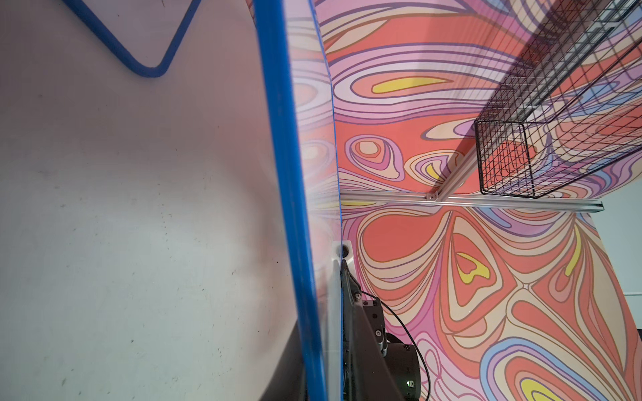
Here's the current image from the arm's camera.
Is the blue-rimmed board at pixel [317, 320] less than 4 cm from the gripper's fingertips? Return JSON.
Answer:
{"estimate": true}
